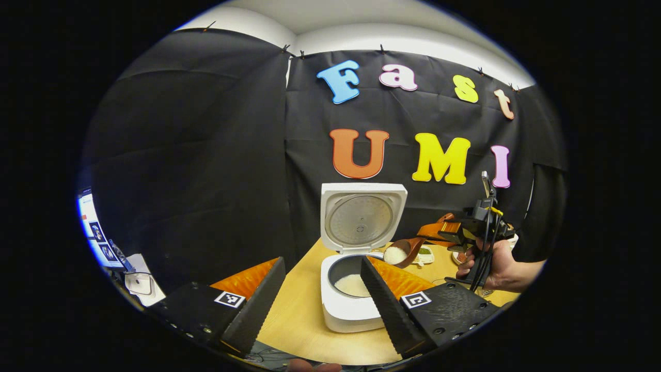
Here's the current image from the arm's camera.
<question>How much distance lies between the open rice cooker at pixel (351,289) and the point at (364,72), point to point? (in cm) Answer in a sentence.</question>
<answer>Going straight from the open rice cooker at pixel (351,289) to the point at (364,72) covers 123.2 cm.</answer>
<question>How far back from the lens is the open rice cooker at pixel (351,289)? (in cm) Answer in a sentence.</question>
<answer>From where the picture was taken, the open rice cooker at pixel (351,289) is about 40.6 cm away.</answer>
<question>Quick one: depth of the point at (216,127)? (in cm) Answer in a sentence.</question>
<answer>The range from the camera to the point at (216,127) is 54.8 cm.</answer>
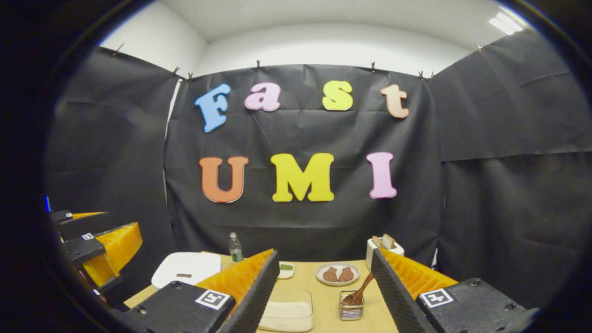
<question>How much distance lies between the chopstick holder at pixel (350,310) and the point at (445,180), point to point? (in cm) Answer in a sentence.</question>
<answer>Going straight from the chopstick holder at pixel (350,310) to the point at (445,180) covers 107.7 cm.</answer>
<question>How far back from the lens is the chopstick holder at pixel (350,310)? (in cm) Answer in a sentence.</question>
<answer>From where the picture was taken, the chopstick holder at pixel (350,310) is about 40.1 cm away.</answer>
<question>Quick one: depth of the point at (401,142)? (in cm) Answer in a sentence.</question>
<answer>The range from the camera to the point at (401,142) is 106.1 cm.</answer>
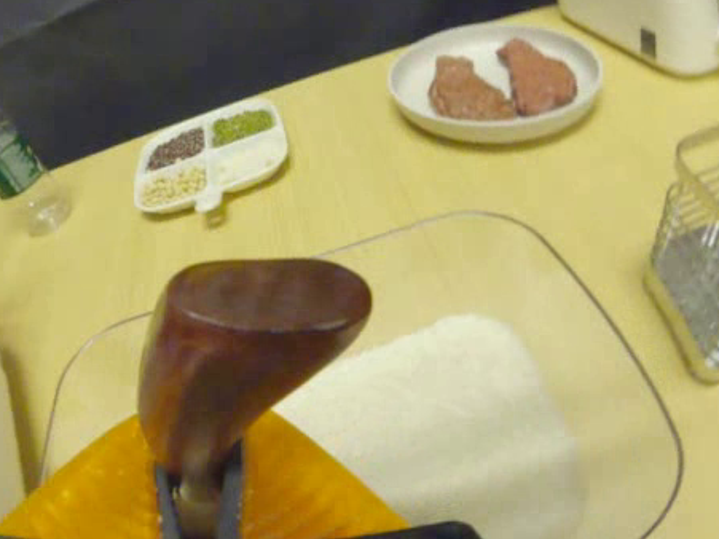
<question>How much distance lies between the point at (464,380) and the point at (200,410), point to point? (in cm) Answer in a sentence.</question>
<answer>Going straight from the point at (464,380) to the point at (200,410) covers 21.1 cm.</answer>
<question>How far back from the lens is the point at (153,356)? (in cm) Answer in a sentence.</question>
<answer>From where the picture was taken, the point at (153,356) is about 8.4 cm away.</answer>
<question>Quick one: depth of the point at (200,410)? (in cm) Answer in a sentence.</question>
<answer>The range from the camera to the point at (200,410) is 8.8 cm.</answer>
